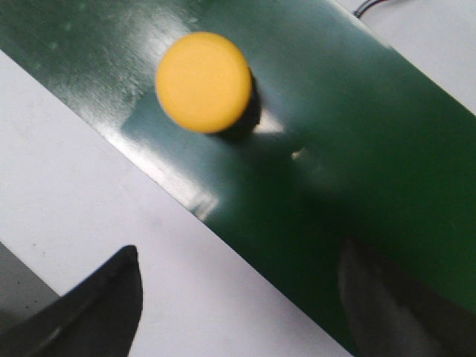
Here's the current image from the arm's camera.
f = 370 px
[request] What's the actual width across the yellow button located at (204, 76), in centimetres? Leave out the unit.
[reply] 3.2
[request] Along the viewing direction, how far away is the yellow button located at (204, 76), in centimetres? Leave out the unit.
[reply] 11.9
